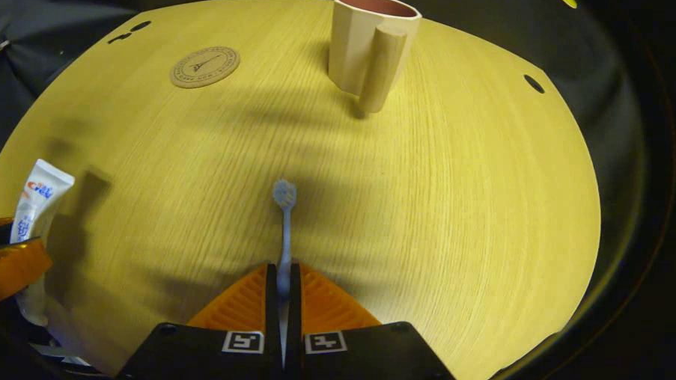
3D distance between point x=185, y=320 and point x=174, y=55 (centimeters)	36
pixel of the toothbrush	x=284, y=225
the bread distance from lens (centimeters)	No bread in this image.
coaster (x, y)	x=203, y=66
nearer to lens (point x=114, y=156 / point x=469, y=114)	point x=114, y=156
